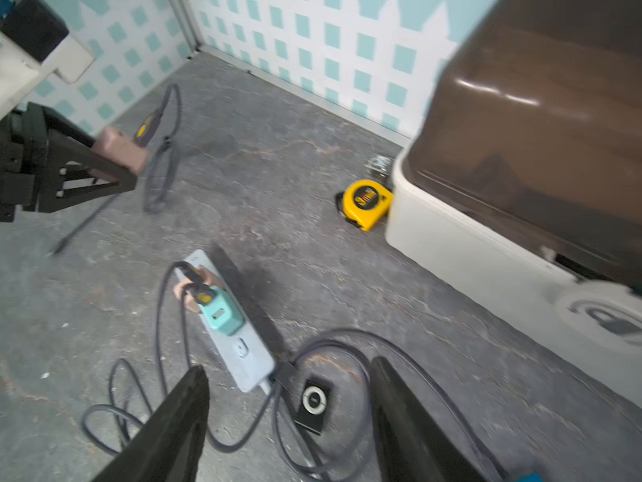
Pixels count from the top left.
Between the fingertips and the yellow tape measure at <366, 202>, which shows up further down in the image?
In the image, the fingertips appear further down.
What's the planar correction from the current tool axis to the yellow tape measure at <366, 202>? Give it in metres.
The gripper should go 0.101 m to the right and 0.031 m down.
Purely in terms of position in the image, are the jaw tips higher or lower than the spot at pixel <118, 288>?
The jaw tips are lower in the image.
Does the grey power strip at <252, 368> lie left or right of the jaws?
Going by the photo, left.
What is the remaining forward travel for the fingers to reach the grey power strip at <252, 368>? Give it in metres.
It's 0.122 m.
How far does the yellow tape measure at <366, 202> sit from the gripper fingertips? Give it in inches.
Distance is 11.0 in.
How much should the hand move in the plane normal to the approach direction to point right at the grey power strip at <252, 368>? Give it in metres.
Aligning the claw with the grey power strip at <252, 368> in the gripper's own frame takes 0.033 m to the left and 0.145 m down.
